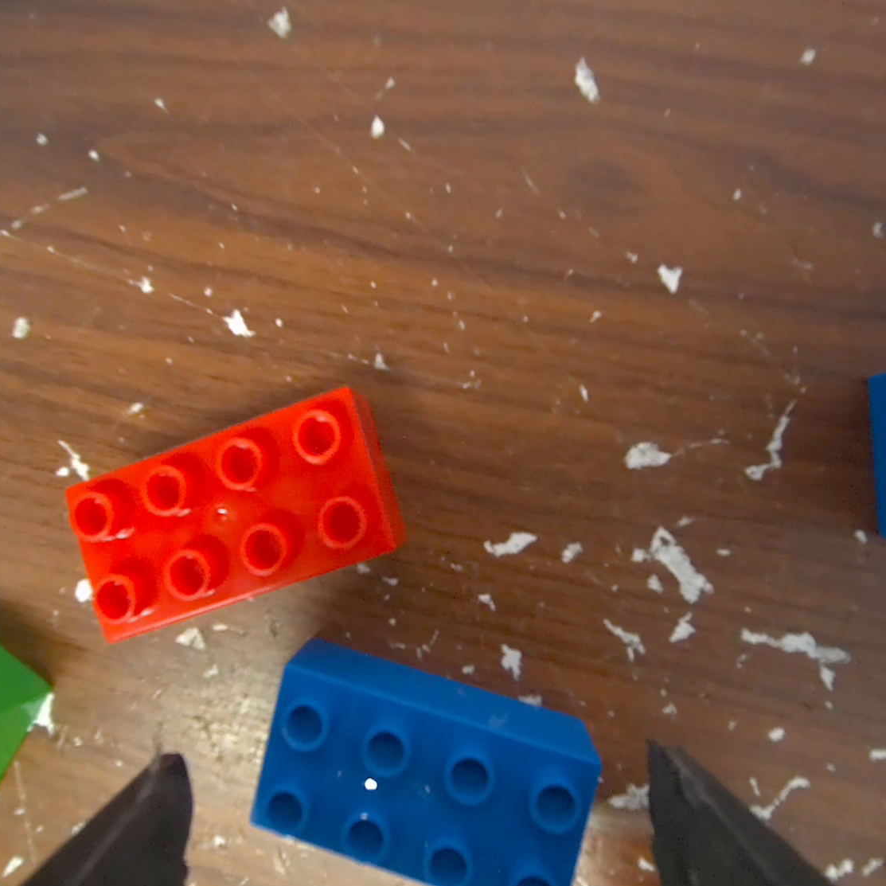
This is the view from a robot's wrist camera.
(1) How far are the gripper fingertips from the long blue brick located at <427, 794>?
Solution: approx 0.6 centimeters
